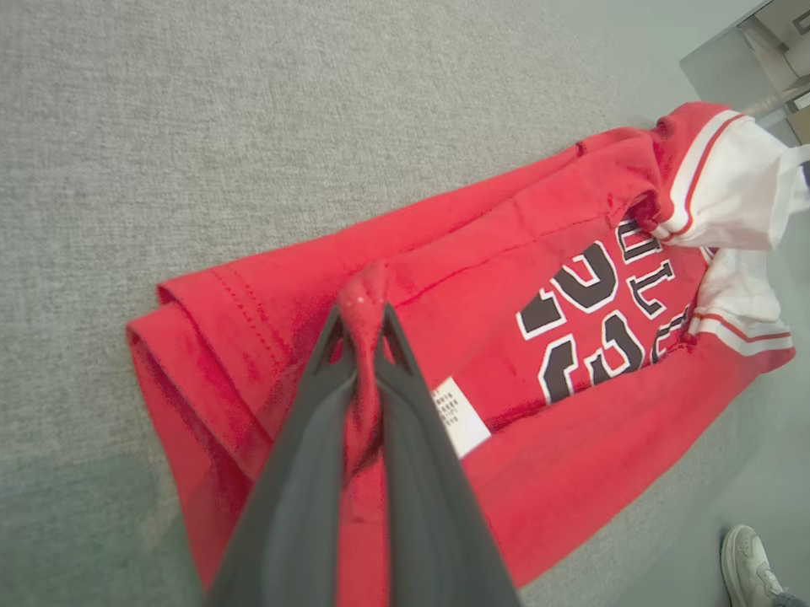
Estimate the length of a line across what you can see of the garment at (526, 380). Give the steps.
Actual size ≈ 15.2 cm
Endpoints: (461, 189), (582, 541)
Size in the image = √((582 - 461)² + (541 - 189)²) = 372 px
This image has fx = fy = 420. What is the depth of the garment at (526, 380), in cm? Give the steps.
Depth = focal length × actual size / size in the image = 420 × 15.2 / 372 = 17.2 cm
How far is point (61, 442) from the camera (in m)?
0.093
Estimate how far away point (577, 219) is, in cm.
19.4
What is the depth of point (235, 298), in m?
0.119
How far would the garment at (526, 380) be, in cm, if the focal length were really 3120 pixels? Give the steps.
Depth = focal length × actual size / size in the image = 3120 × 15.2 / 372 = 127.5 cm
